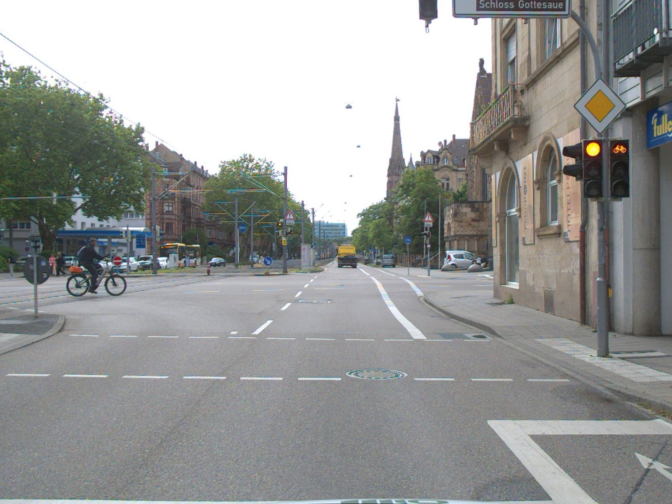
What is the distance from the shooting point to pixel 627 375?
327 inches

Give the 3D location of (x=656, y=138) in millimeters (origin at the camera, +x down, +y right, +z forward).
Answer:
(-1889, 5585, 11641)

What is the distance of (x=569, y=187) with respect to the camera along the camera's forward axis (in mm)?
14382

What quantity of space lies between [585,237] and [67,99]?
6548cm

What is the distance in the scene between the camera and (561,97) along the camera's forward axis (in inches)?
589

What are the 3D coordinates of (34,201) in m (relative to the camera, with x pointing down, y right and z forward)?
(-4.74, -29.83, 68.24)

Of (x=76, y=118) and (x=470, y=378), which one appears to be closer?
(x=470, y=378)

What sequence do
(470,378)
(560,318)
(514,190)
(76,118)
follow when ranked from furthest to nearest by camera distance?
(76,118) → (514,190) → (560,318) → (470,378)

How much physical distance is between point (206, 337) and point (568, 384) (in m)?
6.58

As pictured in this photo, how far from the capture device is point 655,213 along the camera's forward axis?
11.9 meters

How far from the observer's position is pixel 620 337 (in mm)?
11809

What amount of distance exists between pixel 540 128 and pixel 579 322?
5.17m

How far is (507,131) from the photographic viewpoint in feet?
60.1

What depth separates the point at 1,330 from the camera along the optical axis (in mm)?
12165

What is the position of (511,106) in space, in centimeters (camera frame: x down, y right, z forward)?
(-360, 458, 1749)

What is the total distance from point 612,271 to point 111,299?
15385mm

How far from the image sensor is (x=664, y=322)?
12.0 m

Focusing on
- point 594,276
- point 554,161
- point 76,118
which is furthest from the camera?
point 76,118

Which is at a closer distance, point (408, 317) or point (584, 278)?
point (584, 278)

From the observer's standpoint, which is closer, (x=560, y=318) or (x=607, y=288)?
(x=607, y=288)

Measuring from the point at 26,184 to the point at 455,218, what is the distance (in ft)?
142

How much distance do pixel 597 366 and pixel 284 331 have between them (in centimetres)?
625

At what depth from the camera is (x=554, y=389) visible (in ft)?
24.7
